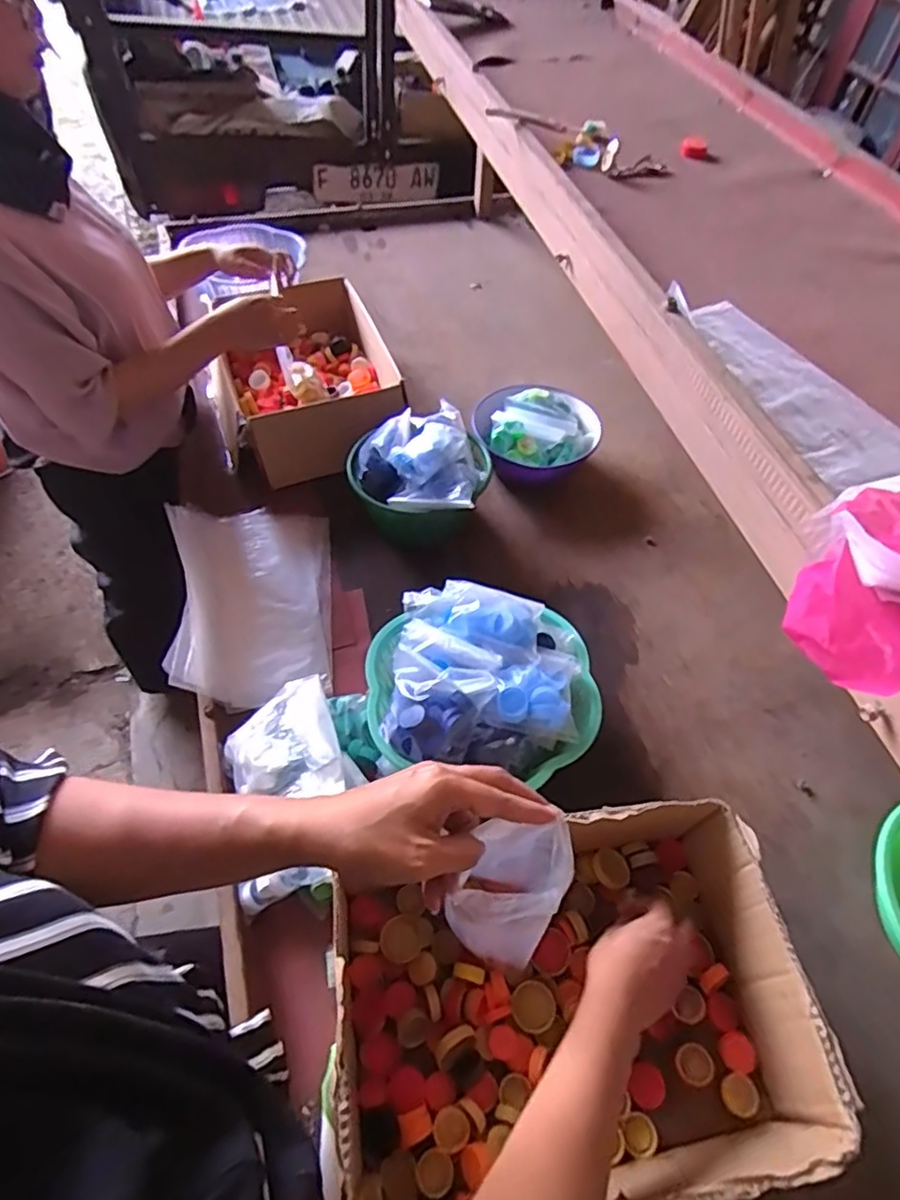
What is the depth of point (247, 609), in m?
0.789
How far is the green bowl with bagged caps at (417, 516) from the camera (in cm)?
91.1
